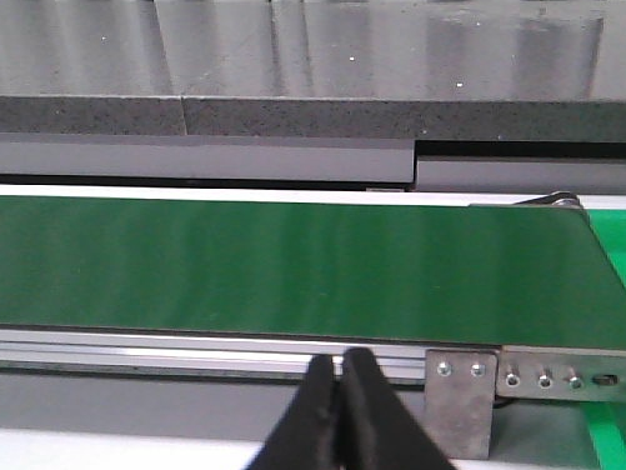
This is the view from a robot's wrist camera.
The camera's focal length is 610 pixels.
The camera is separated from the surface at x=530, y=289 by 32.7 centimeters.
The surface at x=1, y=384 sits 38.6 centimeters from the camera.
The depth of the surface at x=291, y=166 is 61.7 centimeters.
A straight line from the surface at x=1, y=384 to the surface at x=530, y=289 would be 31.8 centimeters long.
In this photo, of the surface at x=487, y=391 and the surface at x=251, y=165, the more distant one is the surface at x=251, y=165.
Measured from the camera, the surface at x=507, y=345 is 28.7 centimeters away.
The camera is separated from the surface at x=186, y=208 by 42.9 centimeters.
A straight line from the surface at x=251, y=165 to the surface at x=291, y=166 would be 4.0 centimeters long.
